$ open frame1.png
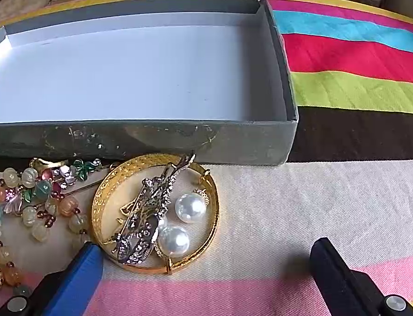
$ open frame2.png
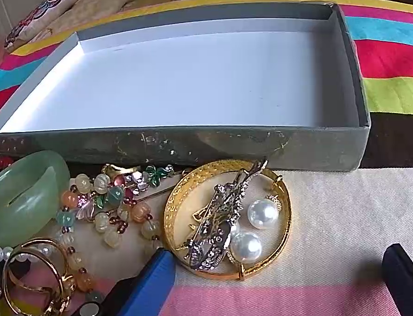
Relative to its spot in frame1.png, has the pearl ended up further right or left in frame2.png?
right
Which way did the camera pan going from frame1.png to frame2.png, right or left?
left
